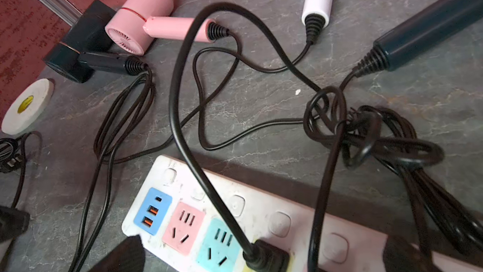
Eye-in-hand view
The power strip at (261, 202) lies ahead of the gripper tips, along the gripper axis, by 0.083 m.
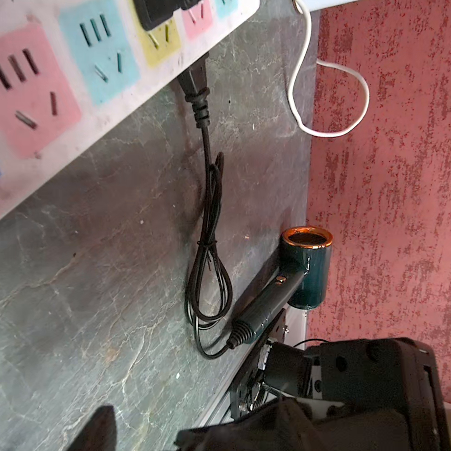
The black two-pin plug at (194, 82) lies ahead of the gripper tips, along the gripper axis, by 0.171 m.
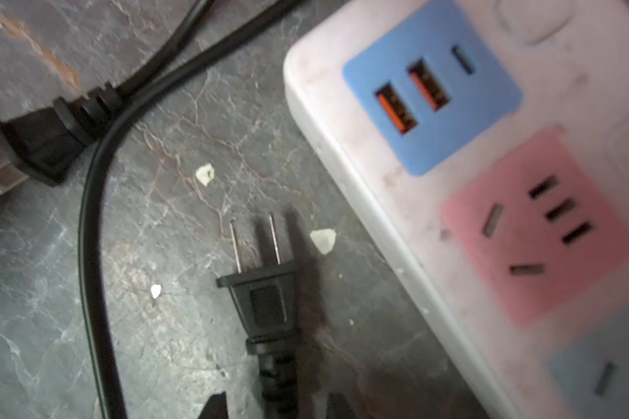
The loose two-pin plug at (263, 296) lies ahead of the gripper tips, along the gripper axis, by 0.019 m.
